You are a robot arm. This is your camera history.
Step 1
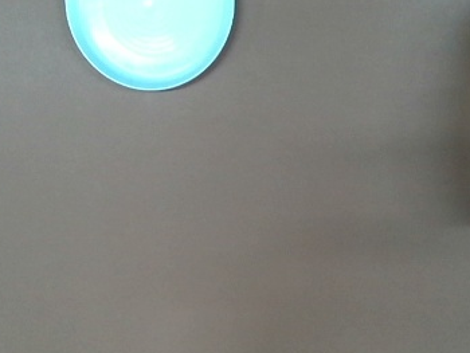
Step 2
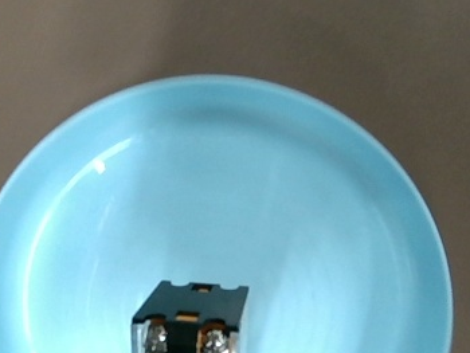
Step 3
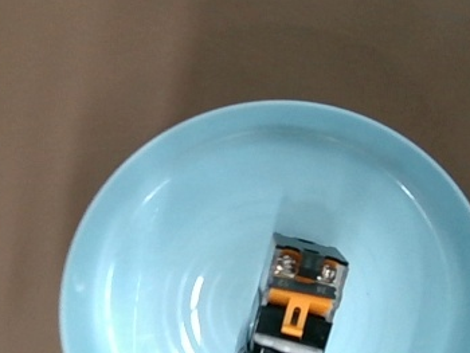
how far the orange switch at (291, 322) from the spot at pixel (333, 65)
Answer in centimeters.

approx. 11.3 centimetres

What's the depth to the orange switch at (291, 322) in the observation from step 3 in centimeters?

approx. 20.0 centimetres

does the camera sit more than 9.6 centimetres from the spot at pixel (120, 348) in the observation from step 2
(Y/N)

Y

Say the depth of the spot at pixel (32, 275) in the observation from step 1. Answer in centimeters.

approx. 65.1 centimetres

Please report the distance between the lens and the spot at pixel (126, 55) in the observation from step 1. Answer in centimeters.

approx. 59.7 centimetres

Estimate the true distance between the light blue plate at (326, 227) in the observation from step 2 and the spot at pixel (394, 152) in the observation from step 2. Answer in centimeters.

approx. 4.3 centimetres

